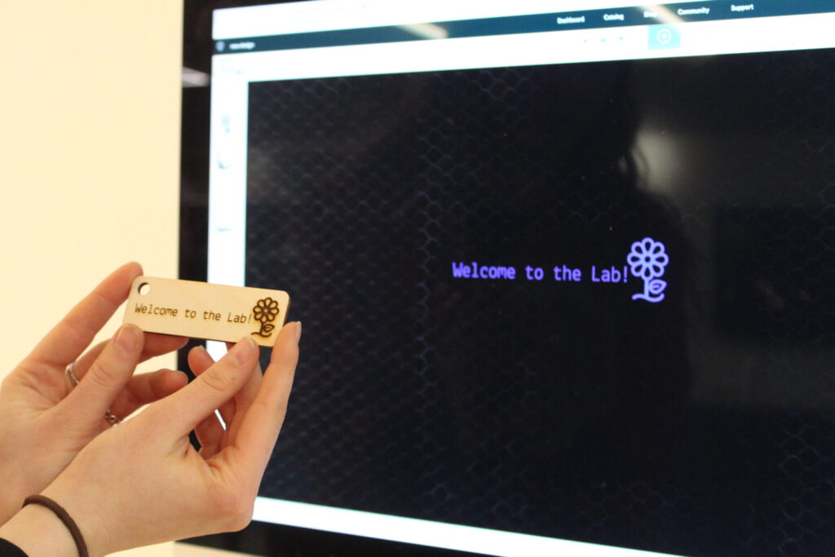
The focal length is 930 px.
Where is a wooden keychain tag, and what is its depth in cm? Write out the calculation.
Position in the image: (206, 310)
Endpoints: (128, 303), (284, 316)
Size in pixels = √((284 − 128)² + (316 − 303)²) = 157 px
Physical size ≈ 7.2 cm
Depth = focal length × physical size / size in pixels = 930 × 7.2 / 157 = 42.6 cm
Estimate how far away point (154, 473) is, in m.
0.389
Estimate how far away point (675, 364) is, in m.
0.412
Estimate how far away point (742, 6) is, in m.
0.406
